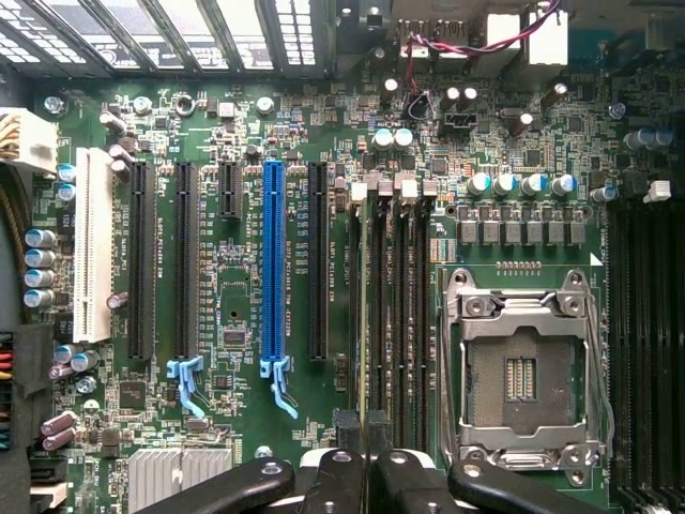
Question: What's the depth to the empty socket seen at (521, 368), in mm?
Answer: About 198 mm.

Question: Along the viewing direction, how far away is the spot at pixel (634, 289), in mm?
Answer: About 201 mm.

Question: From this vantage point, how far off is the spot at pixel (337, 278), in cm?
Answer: About 20.1 cm.

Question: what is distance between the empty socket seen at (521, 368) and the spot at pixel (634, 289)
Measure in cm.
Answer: About 6.7 cm.

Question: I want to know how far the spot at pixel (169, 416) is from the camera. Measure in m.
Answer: About 0.197 m.

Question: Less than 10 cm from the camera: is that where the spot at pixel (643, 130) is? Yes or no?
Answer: No.

